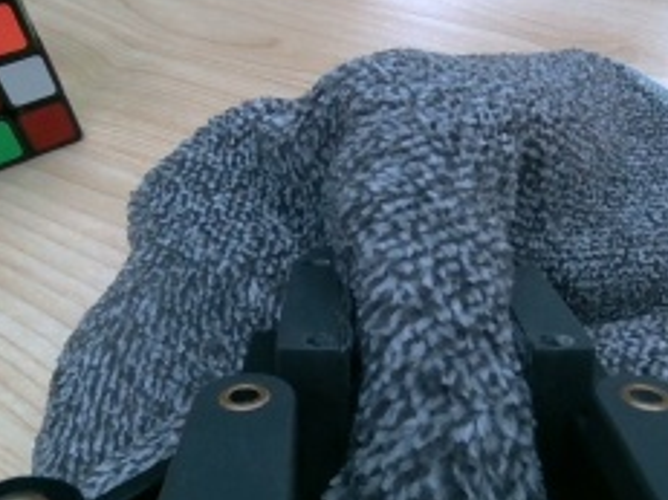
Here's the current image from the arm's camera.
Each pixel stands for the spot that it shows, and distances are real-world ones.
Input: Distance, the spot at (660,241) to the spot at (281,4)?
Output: about 23.1 centimeters
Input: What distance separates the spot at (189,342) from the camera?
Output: about 9.9 centimeters
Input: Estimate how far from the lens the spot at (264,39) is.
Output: about 27.2 centimeters
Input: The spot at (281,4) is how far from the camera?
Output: about 29.2 centimeters
